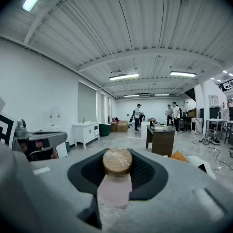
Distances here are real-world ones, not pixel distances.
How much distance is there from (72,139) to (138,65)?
3.534 m

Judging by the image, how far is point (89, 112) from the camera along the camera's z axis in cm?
330.0

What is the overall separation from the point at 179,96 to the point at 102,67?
19.298 feet

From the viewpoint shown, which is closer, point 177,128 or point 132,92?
point 177,128

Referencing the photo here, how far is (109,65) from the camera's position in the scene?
2.167m

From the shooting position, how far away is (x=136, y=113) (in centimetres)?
384.9

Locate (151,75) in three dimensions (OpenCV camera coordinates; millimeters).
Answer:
(1607, -1895, 2702)

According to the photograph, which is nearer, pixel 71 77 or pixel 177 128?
pixel 71 77

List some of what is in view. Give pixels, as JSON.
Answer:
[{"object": "small pale pink container", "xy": [114, 187]}, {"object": "round wooden lid", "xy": [117, 162]}]

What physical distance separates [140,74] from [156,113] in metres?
3.444

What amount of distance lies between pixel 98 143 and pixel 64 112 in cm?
162.5

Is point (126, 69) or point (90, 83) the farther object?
point (90, 83)

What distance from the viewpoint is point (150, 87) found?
4182mm

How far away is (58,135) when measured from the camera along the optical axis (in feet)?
0.457

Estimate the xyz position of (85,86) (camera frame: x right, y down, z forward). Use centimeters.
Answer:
(-144.3, -138.7, 293.6)

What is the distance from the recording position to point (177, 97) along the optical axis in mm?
4285

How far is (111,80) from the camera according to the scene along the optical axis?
3448 millimetres

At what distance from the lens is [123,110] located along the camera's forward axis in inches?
225.30
